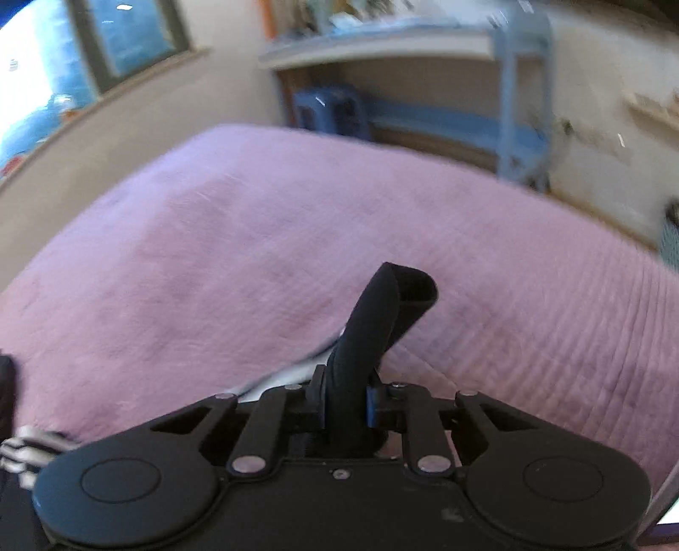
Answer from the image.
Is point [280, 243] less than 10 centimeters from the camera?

no

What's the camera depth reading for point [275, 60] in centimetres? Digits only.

121.5

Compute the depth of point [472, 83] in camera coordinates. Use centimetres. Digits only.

103.6

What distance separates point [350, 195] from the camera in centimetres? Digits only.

34.5

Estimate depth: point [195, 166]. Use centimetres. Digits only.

60.0

